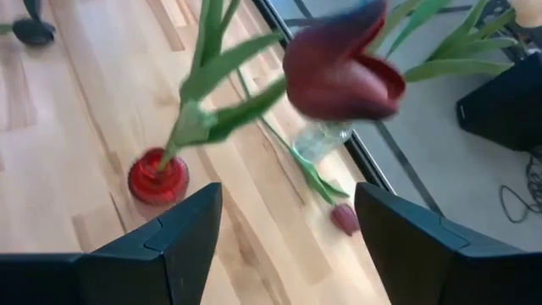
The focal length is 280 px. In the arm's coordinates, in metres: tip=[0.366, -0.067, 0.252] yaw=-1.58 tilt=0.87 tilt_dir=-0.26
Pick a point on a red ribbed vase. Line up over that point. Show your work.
Red ribbed vase: pixel (157, 186)
Going straight down, the gripper lands at: (216, 259)
Error right in the picture ≈ -0.071 m
Error up in the picture ≈ 0.052 m
Picture right, in the arm's axes = (cos(yaw), sin(yaw)) = (cos(-1.58), sin(-1.58)) = (-0.009, -1.000)
Picture up, in the arm's axes = (-sin(yaw), cos(yaw)) = (1.000, -0.009)
Move = error right × picture right + error up × picture up = -0.071 × (-0.009, -1.000) + 0.052 × (1.000, -0.009) = (0.053, 0.071) m
Goal = tip + move = (0.366, -0.067) + (0.053, 0.071) = (0.419, 0.004) m
Distance to move = √(0.053² + 0.071²) = 0.089 m
Lined up already (within 0.02 m)? 0.089 ≥ 0.02, so no
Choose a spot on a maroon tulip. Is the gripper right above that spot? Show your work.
Maroon tulip: pixel (343, 217)
Going straight down, the gripper lands at: (216, 259)
Error right in the picture ≈ 0.172 m
Error up in the picture ≈ 0.061 m
Picture right, in the arm's axes = (cos(yaw), sin(yaw)) = (cos(-1.58), sin(-1.58)) = (-0.009, -1.000)
Picture up, in the arm's axes = (-sin(yaw), cos(yaw)) = (1.000, -0.009)
Move = error right × picture right + error up × picture up = 0.172 × (-0.009, -1.000) + 0.061 × (1.000, -0.009) = (0.059, -0.173) m
Goal = tip + move = (0.366, -0.067) + (0.059, -0.173) = (0.425, -0.240) m
Distance to move = √(0.059² + (-0.173)²) = 0.183 m
Lined up (within 0.02 m)? 0.183 ≥ 0.02, so no
